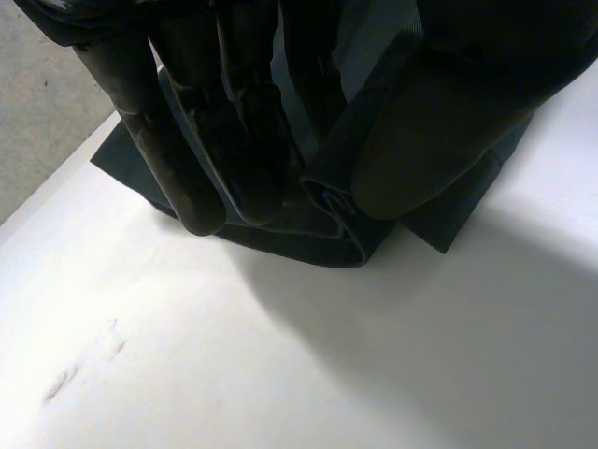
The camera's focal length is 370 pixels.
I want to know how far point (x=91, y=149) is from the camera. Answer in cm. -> Around 60.9 centimeters.
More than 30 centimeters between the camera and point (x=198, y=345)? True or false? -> False.
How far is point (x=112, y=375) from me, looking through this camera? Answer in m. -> Around 0.268 meters.
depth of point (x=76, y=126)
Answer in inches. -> Around 25.7 inches.
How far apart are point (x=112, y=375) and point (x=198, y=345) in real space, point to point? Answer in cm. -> Around 7.6 centimeters.
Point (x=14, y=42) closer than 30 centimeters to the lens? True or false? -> False.
